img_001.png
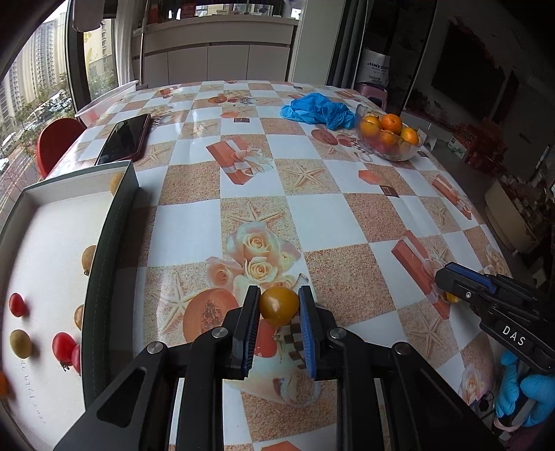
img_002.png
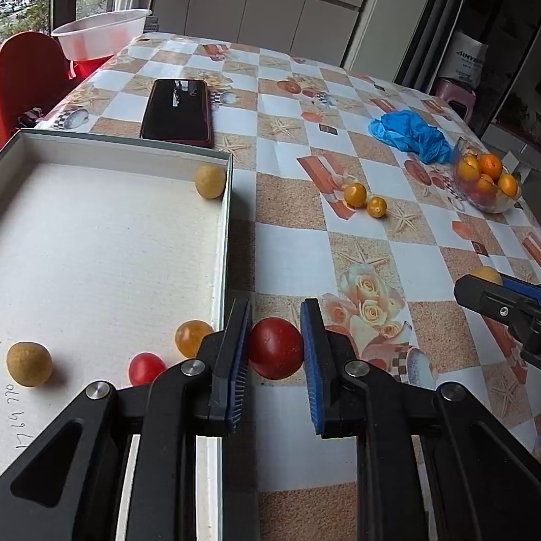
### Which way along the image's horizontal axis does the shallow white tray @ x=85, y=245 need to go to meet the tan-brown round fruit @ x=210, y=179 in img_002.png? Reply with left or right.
Right.

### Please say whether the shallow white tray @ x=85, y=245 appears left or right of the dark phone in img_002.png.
Left.

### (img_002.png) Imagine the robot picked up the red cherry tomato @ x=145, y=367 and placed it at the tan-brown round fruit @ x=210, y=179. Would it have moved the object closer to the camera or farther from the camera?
Farther.

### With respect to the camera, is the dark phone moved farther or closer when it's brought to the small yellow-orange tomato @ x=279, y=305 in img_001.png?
Closer.

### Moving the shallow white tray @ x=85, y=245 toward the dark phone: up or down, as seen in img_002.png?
Up.

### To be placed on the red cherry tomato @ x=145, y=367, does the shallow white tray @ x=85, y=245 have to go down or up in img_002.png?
Down.

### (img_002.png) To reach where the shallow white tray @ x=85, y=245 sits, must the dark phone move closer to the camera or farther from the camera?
Closer.

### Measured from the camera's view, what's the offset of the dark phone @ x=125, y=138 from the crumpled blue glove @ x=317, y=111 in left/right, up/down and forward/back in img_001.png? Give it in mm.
Left by 302 mm; down by 64 mm; back by 78 mm.

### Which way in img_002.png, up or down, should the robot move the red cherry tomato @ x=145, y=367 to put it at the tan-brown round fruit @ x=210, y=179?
Up.

